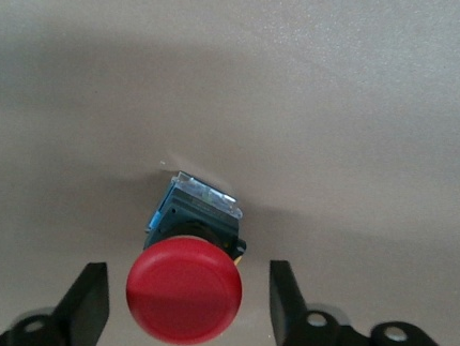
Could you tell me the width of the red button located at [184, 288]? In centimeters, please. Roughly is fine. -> I'd estimate 4cm.
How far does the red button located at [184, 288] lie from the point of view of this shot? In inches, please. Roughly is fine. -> Approximately 5in.
